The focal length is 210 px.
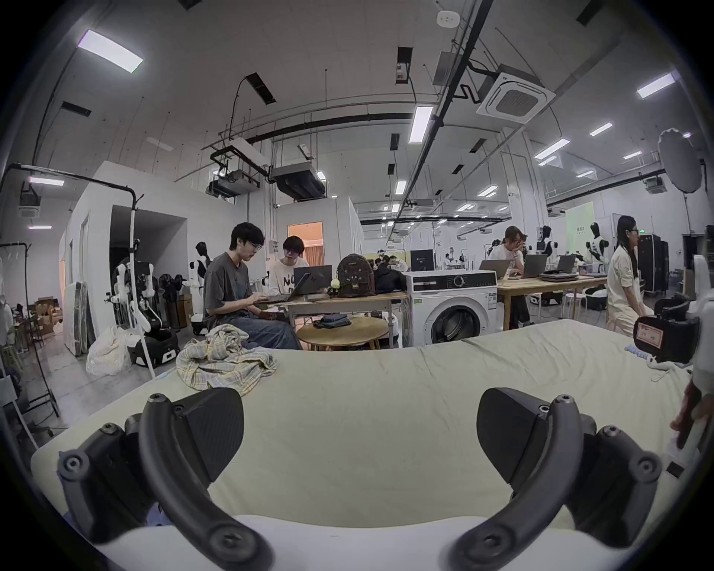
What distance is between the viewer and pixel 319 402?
480 millimetres

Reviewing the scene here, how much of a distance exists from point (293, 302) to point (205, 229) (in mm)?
4506

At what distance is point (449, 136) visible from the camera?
517.7cm

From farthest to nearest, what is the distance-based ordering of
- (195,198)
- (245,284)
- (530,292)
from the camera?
(195,198)
(245,284)
(530,292)

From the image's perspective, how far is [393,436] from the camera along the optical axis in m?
0.348

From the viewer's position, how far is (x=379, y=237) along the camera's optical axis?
7800 mm

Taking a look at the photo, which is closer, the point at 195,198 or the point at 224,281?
the point at 224,281

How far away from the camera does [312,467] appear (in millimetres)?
273

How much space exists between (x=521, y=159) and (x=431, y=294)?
7.336 m

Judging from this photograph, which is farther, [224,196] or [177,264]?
[224,196]

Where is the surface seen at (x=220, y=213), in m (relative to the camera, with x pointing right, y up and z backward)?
(-3.578, 1.889, -4.562)

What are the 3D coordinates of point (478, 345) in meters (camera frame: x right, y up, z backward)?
(0.468, -0.232, -0.722)

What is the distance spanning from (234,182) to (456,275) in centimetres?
555.4

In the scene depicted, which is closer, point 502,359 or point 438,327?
point 502,359

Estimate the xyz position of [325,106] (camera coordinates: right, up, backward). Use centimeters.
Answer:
(-63.9, 360.8, -320.1)

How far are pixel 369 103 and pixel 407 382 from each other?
173.48 inches

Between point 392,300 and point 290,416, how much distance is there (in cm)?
98.5

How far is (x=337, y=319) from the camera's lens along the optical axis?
72.23 inches

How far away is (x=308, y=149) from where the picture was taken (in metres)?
5.584

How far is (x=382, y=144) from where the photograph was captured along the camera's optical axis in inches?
224.10

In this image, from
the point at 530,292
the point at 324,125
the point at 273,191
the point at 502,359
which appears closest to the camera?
the point at 502,359

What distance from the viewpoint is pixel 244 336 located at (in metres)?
0.746

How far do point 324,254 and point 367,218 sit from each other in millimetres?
2633
